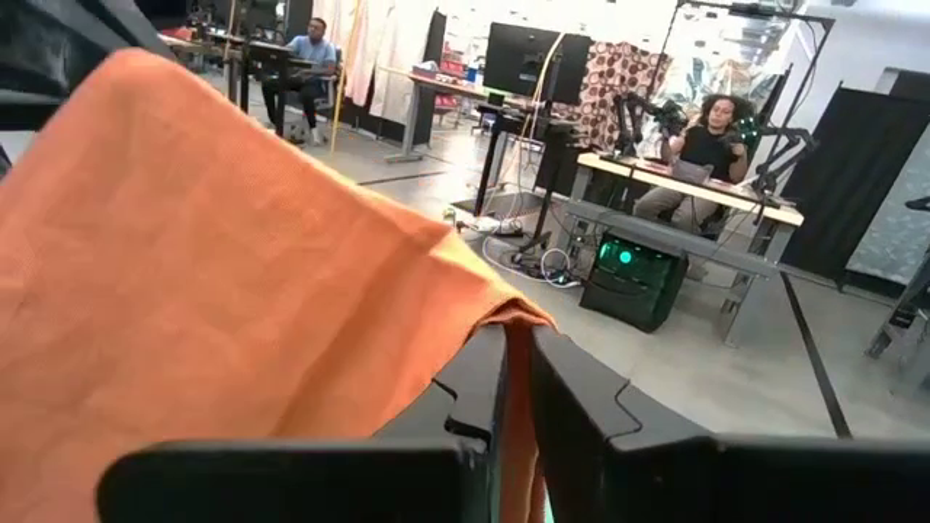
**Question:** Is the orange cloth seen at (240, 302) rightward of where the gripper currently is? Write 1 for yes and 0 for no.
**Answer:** 0

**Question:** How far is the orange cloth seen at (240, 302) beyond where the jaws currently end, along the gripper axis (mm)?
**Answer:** Approximately 44 mm

